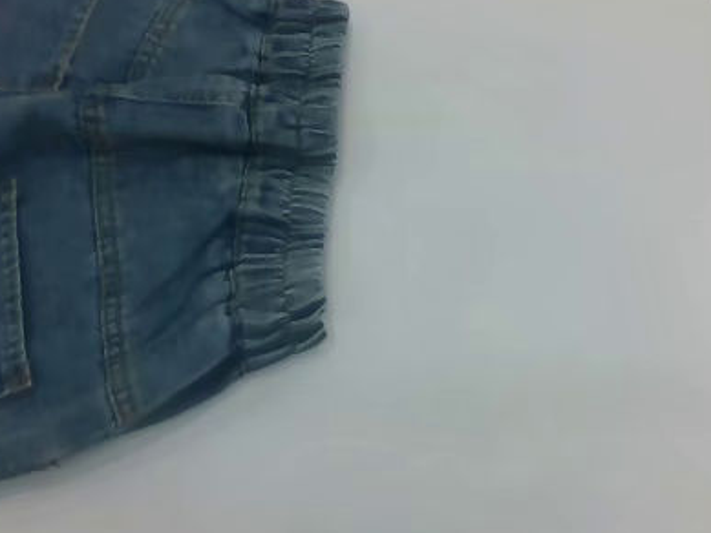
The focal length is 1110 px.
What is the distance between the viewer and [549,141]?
22.16 inches

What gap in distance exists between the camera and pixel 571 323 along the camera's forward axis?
19.56 inches

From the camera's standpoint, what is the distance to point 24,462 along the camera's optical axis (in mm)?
447

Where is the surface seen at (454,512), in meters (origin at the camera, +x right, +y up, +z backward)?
(0.040, -0.099, -0.443)

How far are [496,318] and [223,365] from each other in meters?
0.123

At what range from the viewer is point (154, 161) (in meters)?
0.527

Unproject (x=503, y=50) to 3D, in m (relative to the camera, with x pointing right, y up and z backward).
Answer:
(0.079, 0.115, -0.602)

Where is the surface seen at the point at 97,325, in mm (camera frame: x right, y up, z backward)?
(-111, -26, -476)

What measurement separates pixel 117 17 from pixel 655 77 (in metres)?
0.280

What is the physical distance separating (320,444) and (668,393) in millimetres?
151

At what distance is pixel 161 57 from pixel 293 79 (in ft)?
0.218

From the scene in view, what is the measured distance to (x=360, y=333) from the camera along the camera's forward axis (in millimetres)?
492

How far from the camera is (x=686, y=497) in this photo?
0.448 meters

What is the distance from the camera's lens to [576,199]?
0.540 metres

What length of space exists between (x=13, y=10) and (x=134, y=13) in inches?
2.39

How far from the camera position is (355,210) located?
0.534 m

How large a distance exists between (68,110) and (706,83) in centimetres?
32.4

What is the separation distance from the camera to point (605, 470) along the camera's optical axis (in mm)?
454
